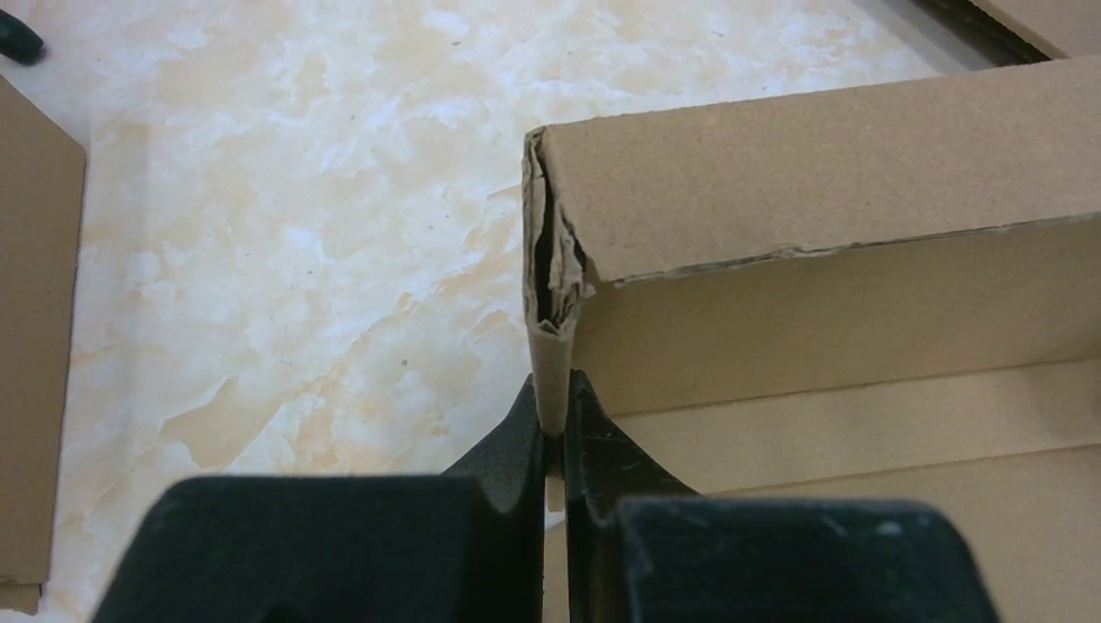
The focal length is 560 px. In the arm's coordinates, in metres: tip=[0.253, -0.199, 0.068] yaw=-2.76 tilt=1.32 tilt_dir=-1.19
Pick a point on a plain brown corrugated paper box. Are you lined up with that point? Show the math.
Plain brown corrugated paper box: pixel (39, 152)
Spot straight below the gripper: (559, 384)
Offset right in the image: about -0.207 m
Offset up in the image: about 0.105 m
Image right, in the arm's axes = (cos(yaw), sin(yaw)) = (cos(-2.76), sin(-2.76)) = (-0.928, -0.372)
Image up, in the arm's axes = (-sin(yaw), cos(yaw)) = (0.372, -0.928)
Move = offset right * image right + offset up * image up = -0.207 * (-0.928, -0.372) + 0.105 * (0.372, -0.928) = (0.231, -0.020) m
Target = tip + move = (0.253, -0.199) + (0.231, -0.020) = (0.484, -0.219) m
Distance to move = sqrt(0.231^2 + (-0.020)^2) = 0.232 m
Lined up (within 0.02 m)? 0.232 >= 0.02, so no
